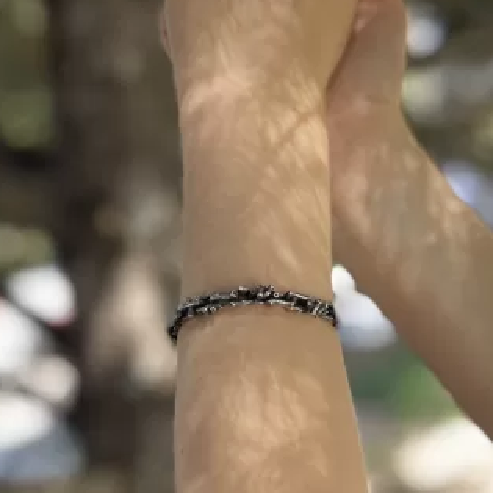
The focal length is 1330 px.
Input: The dark metal bracelet seen at (251,299) length, in meters? Number only.
Output: 0.060
Input: Give me the depth of the dark metal bracelet seen at (251,299). [meters] Number only.
Output: 0.508
